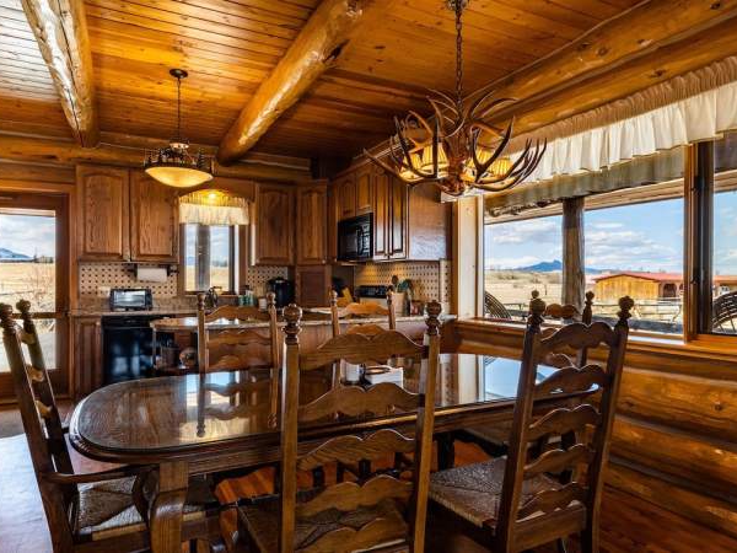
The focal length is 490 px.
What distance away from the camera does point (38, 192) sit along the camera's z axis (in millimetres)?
4831

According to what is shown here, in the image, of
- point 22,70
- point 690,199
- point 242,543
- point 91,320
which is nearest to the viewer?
point 242,543

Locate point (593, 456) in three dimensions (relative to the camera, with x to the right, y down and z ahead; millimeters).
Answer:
(718, 574, 1556)

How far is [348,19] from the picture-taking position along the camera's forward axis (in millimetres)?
2322

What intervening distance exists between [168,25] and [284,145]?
2.47m

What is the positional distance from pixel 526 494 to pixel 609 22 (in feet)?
7.87

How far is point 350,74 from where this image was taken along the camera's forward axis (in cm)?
334

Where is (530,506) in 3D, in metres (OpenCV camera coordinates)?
(0.47, 0.67, 1.42)

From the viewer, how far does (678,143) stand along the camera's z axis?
2450 millimetres

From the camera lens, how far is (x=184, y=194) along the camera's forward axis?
5029 mm

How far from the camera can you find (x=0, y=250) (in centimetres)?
482

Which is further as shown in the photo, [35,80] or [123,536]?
[35,80]

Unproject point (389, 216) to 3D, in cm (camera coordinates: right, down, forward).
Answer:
(19, -53, 432)

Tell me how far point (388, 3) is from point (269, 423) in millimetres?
1920

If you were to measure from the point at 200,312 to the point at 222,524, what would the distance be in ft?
3.36

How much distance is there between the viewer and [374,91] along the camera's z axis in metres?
3.64

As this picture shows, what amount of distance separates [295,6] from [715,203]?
2431 millimetres

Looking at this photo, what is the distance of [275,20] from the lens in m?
2.70

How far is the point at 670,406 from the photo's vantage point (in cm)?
255

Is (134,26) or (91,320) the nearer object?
(134,26)

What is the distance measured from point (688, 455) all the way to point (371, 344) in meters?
2.14

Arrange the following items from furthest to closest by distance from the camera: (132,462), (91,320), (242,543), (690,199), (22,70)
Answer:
1. (91,320)
2. (22,70)
3. (690,199)
4. (242,543)
5. (132,462)

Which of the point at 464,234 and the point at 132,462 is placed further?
the point at 464,234
